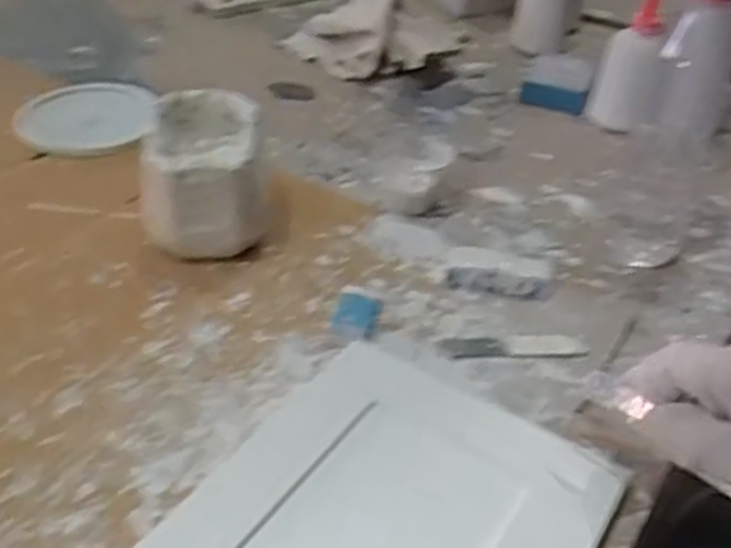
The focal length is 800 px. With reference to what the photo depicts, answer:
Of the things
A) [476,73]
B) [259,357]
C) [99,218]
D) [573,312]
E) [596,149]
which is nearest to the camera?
[259,357]

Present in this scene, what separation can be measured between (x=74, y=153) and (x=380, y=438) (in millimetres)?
399

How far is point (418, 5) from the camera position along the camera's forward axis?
3.581 ft

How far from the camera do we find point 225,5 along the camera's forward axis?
3.283ft

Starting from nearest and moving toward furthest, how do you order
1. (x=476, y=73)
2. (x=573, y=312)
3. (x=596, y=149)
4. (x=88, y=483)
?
(x=88, y=483) → (x=573, y=312) → (x=596, y=149) → (x=476, y=73)

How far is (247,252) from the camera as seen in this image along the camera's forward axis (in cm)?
58.3

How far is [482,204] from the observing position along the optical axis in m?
0.683

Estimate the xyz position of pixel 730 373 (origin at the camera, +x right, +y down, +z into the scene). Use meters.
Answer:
(0.173, 0.047, 0.380)

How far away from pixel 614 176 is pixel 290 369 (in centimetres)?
38.1

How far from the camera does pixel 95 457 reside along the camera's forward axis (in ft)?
1.403

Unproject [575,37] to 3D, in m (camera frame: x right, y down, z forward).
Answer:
(0.263, -0.296, 0.999)

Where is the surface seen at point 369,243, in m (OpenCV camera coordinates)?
(0.003, -0.023, 0.601)

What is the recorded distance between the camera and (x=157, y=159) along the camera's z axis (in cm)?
52.3

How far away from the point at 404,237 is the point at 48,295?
0.849 ft

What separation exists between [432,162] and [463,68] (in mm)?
285

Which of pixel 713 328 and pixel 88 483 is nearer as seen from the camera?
pixel 88 483

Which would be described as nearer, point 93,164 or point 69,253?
point 69,253

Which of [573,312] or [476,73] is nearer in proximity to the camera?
[573,312]

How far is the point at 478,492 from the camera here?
0.433m

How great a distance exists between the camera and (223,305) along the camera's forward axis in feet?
1.757

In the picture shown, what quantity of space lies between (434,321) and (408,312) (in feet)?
0.061

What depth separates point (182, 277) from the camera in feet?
1.829

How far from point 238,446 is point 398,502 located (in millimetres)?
93
